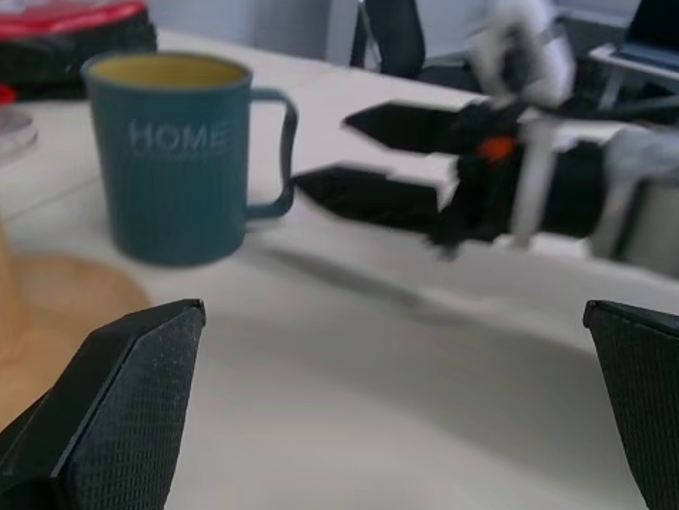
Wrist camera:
Q: If you measured from the camera, would point (629, 225) or point (33, 495) be closer?
A: point (33, 495)
Q: does point (89, 346) sit closer to the lens than point (160, 245) does
(yes/no)
A: yes
Q: Looking at this photo, what's the depth of point (515, 135), in millimeters? Digits only.
A: 249
Q: Depth reading at point (491, 326), in millimeters? Digits only.
A: 288
